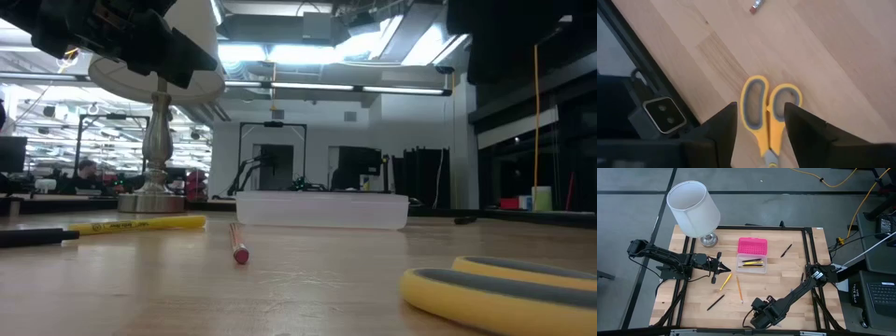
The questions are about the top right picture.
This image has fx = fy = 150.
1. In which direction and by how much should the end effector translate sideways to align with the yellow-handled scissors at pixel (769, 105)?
About 1.7 centimetres right, I think.
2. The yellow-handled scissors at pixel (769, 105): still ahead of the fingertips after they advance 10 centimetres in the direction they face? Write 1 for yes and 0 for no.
0
